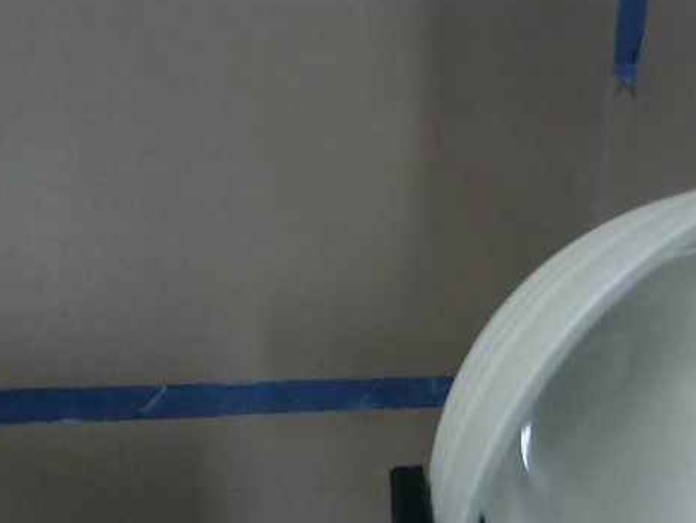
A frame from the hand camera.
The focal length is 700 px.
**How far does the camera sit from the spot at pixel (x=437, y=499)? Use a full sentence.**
As far as I can tell, the spot at pixel (x=437, y=499) is 13.8 centimeters from the camera.

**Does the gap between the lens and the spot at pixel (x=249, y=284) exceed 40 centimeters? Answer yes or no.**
no

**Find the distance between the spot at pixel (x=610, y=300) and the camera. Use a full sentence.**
Seen from the camera, the spot at pixel (x=610, y=300) lies at a depth of 13.0 centimeters.

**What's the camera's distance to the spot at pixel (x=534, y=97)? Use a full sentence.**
The range from the camera to the spot at pixel (x=534, y=97) is 20.8 centimeters.

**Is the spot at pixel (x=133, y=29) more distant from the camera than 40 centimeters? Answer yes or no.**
no

